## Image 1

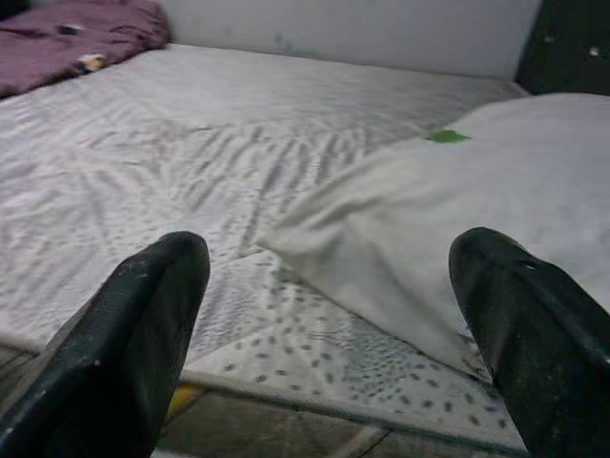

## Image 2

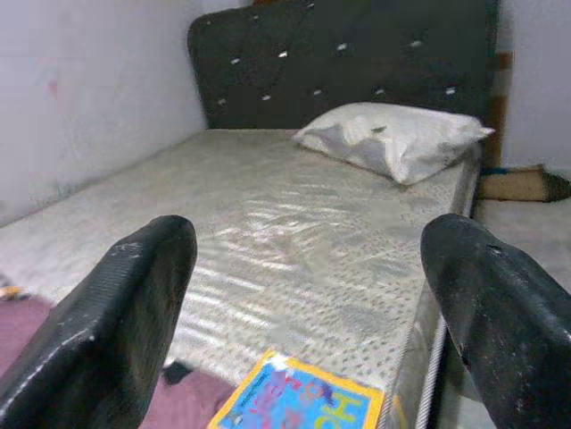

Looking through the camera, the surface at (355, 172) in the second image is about 1154 millimeters away.
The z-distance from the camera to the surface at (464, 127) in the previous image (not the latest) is 426 millimeters.
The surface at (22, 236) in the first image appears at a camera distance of 428 millimeters.
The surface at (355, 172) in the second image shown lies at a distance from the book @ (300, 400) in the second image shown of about 804 millimeters.
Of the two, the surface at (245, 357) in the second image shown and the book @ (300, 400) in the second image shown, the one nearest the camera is the book @ (300, 400) in the second image shown.
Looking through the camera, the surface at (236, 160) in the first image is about 635 millimeters away.
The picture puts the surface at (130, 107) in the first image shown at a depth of 818 millimeters.
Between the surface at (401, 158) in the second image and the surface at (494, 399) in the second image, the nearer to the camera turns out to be the surface at (494, 399) in the second image.
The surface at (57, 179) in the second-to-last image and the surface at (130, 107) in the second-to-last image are 337 millimeters apart.
